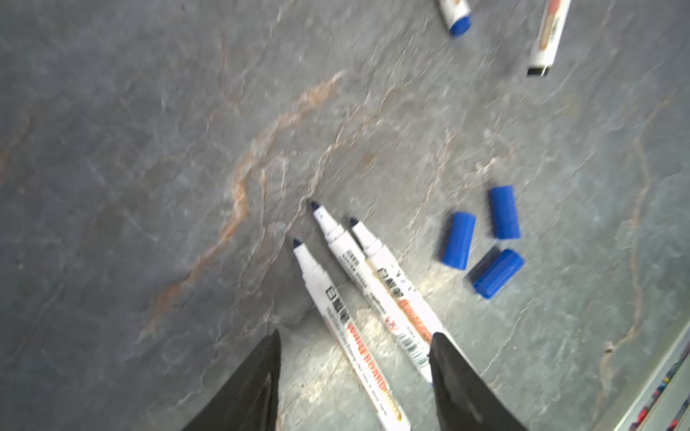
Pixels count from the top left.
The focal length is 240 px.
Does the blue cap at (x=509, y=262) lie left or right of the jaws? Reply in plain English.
Right, as far as I can tell.

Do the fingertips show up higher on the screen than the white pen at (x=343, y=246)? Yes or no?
No.

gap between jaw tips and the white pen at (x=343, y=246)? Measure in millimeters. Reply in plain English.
54 mm.

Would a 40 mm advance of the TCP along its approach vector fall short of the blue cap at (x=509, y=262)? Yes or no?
yes

